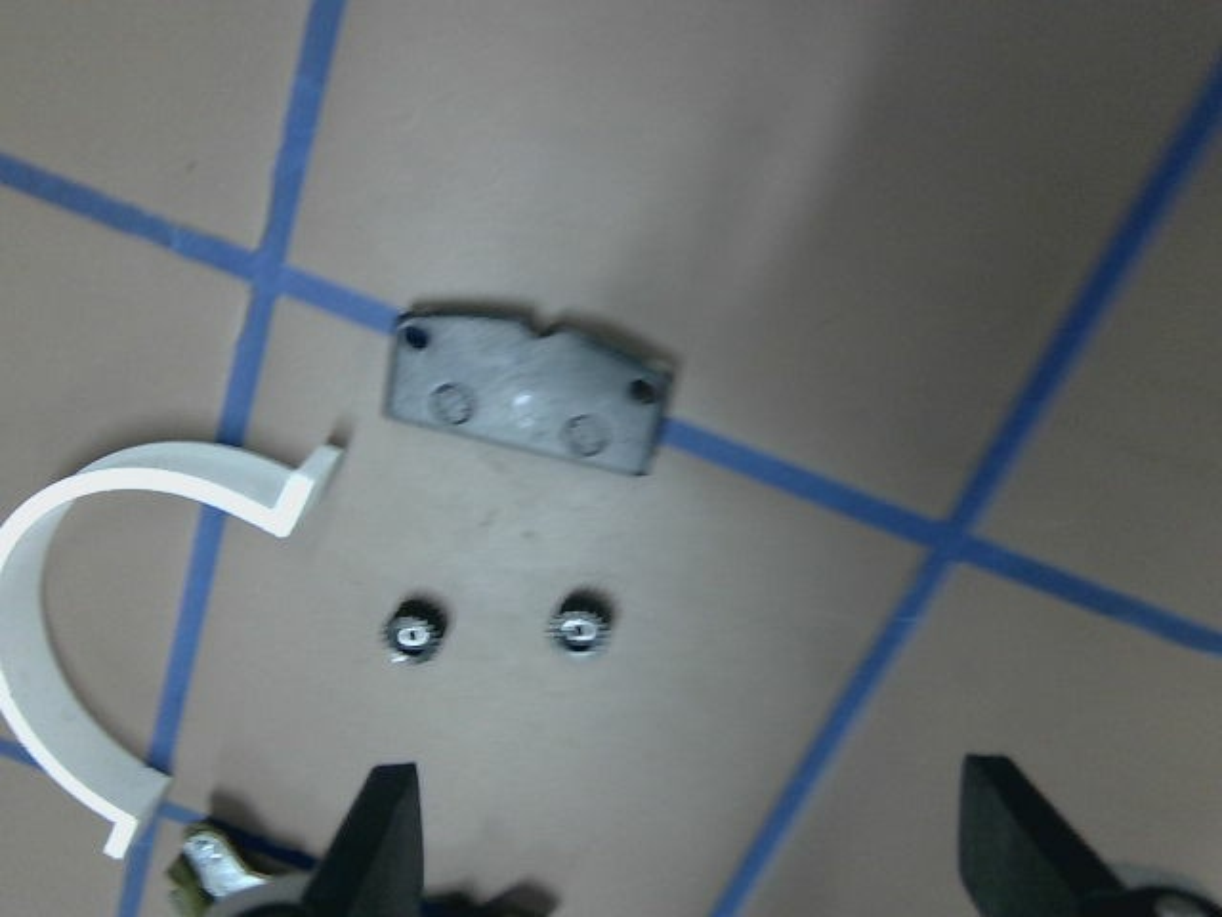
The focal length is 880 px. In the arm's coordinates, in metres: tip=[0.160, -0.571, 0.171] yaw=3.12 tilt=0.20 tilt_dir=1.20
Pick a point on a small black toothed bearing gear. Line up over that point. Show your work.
Small black toothed bearing gear: pixel (413, 631)
Where the gripper would land: (682, 479)
Gap right in the image: about -0.107 m
Gap up in the image: about -0.065 m
Image right, in the arm's axes = (cos(yaw), sin(yaw)) = (cos(3.12), sin(3.12)) = (-1.000, 0.022)
Image up, in the arm's axes = (-sin(yaw), cos(yaw)) = (-0.022, -1.000)
Move = gap right * image right + gap up * image up = -0.107 * (-1.000, 0.022) + (-0.065) * (-0.022, -1.000) = (0.108, 0.063) m
New position = tip + move = (0.160, -0.571) + (0.108, 0.063) = (0.268, -0.508) m
Distance to move = sqrt(0.108^2 + 0.063^2) = 0.125 m
Lined up before the move (within 0.02 m)? 0.125 >= 0.02, so no
